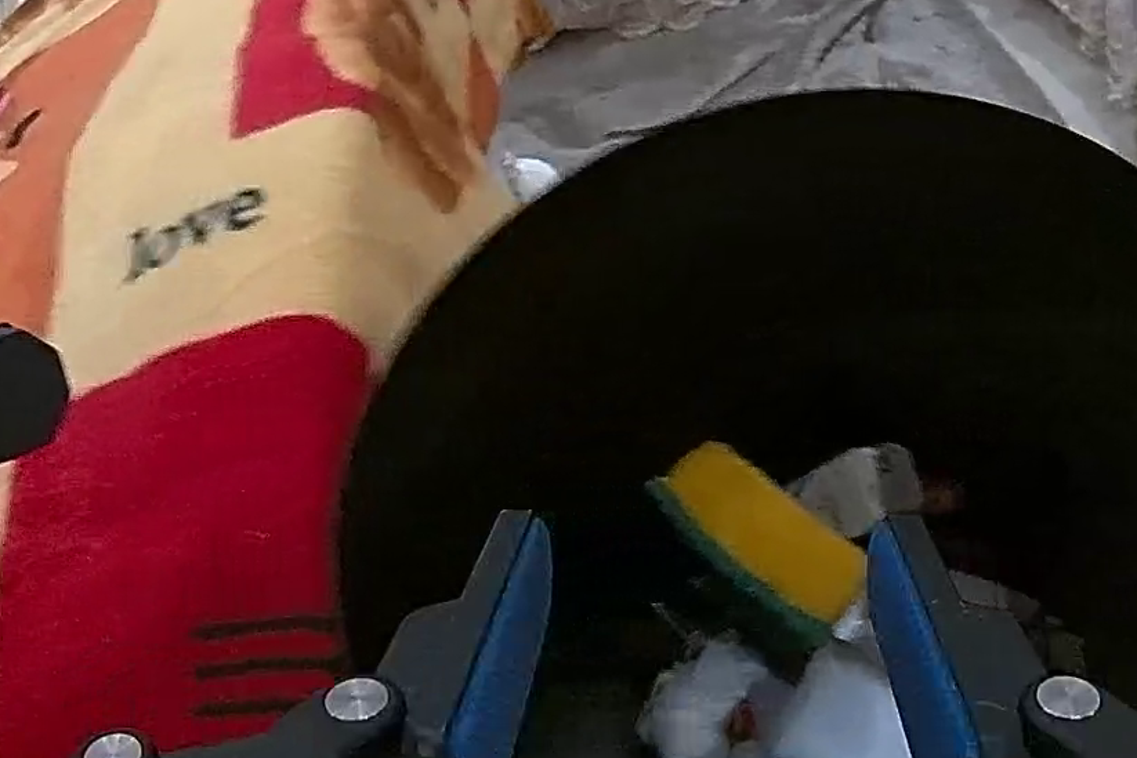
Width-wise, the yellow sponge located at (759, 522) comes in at 2.9 cm.
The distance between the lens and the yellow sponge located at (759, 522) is 23.4 cm.
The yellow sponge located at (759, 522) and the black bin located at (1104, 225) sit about 12.2 cm from each other.
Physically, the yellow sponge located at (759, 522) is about 6.5 cm in length.
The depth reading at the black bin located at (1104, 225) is 18.5 cm.
